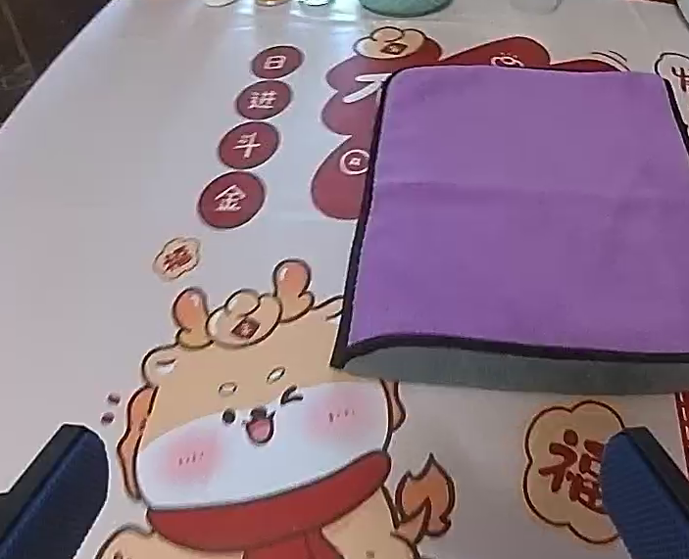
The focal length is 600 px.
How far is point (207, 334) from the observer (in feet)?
1.32

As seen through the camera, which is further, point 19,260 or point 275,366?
point 19,260

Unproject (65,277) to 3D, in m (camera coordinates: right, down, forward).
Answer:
(-0.222, -0.001, 0.444)

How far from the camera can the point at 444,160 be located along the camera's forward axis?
480 mm

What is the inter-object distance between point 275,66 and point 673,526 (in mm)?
590

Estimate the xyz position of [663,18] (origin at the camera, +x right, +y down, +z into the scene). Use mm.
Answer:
(401, -327, 631)

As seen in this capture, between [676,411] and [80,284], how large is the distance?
437 mm

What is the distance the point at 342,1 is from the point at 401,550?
1.995 ft

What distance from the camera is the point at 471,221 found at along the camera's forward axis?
0.44 meters

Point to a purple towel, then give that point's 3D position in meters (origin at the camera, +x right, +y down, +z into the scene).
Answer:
(533, 217), at (0.143, -0.046, 0.438)

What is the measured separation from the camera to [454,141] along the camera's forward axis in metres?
0.49

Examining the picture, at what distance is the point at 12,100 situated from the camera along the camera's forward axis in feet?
3.30

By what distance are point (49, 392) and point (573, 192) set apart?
0.42 m

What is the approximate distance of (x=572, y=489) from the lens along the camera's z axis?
319 mm

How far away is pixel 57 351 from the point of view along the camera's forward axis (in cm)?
40.3

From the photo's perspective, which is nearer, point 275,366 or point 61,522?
point 61,522

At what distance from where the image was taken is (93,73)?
24.70 inches

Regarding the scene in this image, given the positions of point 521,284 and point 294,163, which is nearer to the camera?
point 521,284
